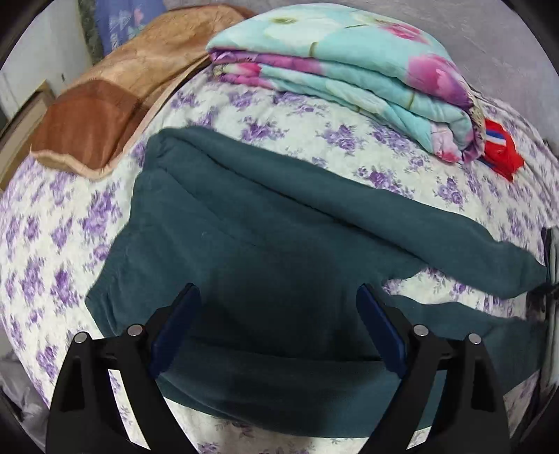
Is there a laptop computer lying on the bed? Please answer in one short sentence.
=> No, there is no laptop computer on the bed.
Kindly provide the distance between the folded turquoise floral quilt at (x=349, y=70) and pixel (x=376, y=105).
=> Around 59 mm, point to point.
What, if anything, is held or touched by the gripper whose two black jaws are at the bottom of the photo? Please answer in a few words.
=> Nothing visible between the jaws
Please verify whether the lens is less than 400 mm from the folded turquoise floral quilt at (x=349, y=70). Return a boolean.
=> true
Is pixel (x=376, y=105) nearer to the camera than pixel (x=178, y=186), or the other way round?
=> That's pixel (x=178, y=186).
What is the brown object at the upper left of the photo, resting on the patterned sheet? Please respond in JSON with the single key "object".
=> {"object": "pillow"}
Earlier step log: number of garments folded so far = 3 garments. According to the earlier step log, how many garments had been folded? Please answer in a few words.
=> 3 garments
